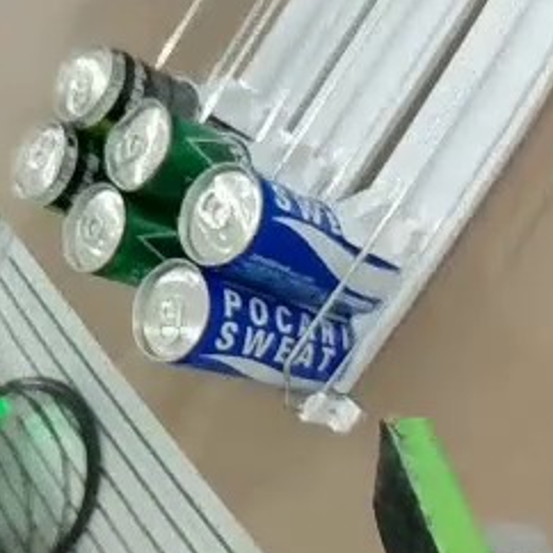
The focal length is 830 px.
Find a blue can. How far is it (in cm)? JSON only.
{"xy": [268, 238], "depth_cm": 38.7}
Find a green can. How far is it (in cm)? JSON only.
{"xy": [117, 241], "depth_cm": 44.7}
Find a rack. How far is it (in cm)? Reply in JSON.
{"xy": [405, 39], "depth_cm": 51.0}
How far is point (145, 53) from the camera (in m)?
0.702
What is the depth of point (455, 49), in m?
0.483
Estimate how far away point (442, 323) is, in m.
0.456
